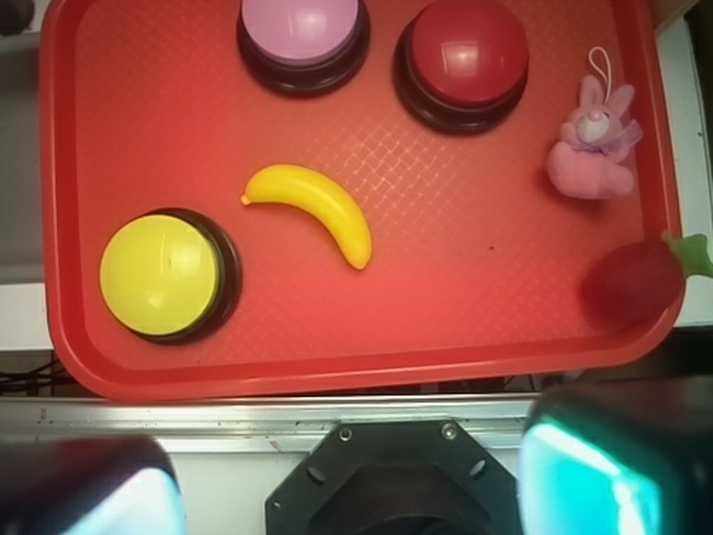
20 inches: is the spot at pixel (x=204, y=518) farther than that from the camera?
No
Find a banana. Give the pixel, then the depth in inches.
(x=312, y=209), 11.4 inches
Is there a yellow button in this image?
Yes
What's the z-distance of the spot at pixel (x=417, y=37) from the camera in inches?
About 11.1 inches
